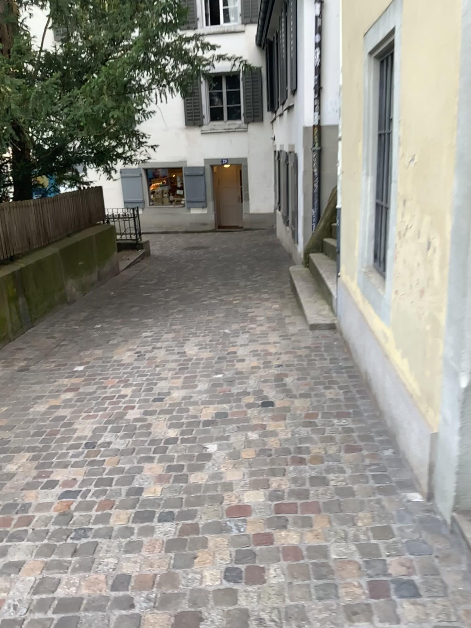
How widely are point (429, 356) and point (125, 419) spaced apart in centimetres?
207

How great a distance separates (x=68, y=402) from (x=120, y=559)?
6.12 feet

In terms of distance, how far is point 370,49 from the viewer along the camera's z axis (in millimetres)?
3387

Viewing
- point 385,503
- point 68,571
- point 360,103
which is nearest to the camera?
point 68,571

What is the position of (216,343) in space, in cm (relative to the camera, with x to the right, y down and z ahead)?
(-17, 34, 489)

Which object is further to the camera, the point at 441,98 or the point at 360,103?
the point at 360,103

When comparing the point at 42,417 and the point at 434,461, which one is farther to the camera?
the point at 42,417

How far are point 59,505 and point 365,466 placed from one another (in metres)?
1.55

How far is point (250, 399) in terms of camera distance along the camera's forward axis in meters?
3.64

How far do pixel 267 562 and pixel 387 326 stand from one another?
1502 mm

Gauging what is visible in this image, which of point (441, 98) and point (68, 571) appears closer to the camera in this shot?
point (441, 98)

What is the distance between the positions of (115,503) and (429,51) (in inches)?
99.3

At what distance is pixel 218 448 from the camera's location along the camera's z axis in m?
3.01

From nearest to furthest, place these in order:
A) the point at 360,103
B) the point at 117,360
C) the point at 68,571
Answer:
the point at 68,571, the point at 360,103, the point at 117,360

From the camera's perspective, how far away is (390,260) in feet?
9.34

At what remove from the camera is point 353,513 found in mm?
2332

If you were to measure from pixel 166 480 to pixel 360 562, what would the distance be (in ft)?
3.60

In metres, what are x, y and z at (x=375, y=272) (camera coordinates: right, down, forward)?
(1.05, -0.26, 3.88)

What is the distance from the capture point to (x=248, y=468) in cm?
277

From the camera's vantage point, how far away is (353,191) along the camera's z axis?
3.92m

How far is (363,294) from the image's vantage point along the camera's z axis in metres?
3.90

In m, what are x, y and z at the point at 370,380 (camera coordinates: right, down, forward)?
(0.90, 0.48, 3.43)

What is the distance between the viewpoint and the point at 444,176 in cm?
200
